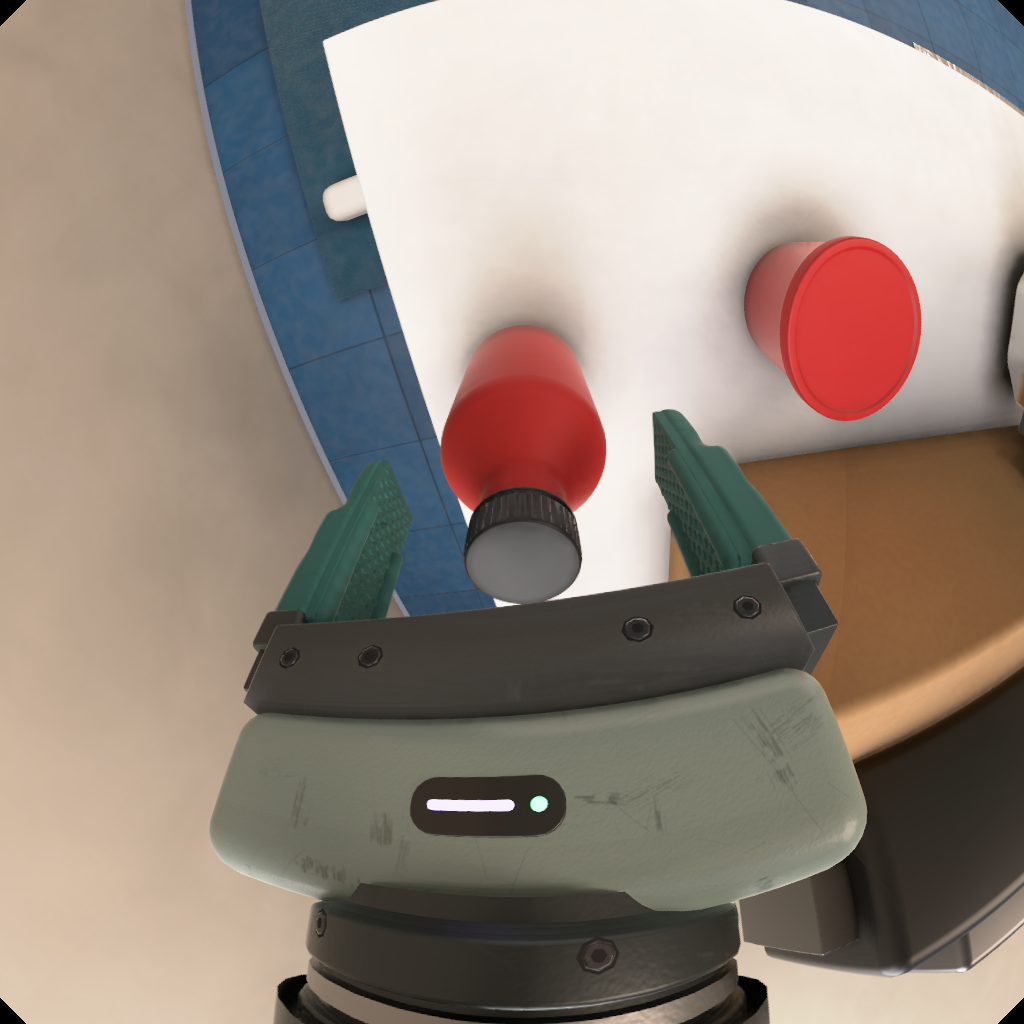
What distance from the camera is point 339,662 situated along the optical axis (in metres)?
0.065

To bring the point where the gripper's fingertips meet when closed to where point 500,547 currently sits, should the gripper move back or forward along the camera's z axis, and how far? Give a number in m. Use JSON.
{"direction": "back", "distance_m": 0.023}

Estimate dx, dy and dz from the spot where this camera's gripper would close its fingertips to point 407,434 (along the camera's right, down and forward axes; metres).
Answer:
(-0.289, -0.195, 0.970)

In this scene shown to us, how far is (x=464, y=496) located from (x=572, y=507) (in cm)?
4.6

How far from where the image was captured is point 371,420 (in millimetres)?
1097

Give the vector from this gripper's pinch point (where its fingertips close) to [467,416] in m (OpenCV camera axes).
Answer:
(-0.022, -0.022, 0.016)

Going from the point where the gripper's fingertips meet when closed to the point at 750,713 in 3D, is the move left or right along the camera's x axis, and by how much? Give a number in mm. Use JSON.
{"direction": "right", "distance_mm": 26}

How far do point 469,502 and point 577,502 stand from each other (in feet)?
0.151

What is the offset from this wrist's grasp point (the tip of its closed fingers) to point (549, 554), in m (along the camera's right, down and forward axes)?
(0.007, 0.029, -0.022)

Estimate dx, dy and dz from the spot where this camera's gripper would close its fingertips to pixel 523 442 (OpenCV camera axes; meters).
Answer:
(0.000, -0.010, 0.004)

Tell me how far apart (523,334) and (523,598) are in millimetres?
156

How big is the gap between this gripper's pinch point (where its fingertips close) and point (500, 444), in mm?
14

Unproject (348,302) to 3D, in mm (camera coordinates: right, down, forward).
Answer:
(-399, -512, 900)

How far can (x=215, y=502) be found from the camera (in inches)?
28.76

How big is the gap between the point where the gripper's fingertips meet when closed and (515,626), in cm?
9.4

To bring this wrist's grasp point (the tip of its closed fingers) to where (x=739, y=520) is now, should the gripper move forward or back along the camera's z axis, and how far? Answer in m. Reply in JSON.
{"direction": "back", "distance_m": 0.067}

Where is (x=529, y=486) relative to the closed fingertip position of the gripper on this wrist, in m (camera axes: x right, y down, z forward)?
(0.002, 0.008, -0.011)

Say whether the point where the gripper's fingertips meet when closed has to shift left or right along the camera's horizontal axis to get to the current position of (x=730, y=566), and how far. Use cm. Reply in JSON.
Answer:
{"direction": "right", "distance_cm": 4.1}

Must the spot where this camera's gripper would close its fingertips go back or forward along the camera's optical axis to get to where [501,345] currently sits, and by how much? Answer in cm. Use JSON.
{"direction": "forward", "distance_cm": 6.3}

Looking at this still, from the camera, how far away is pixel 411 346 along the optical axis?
26.5 centimetres
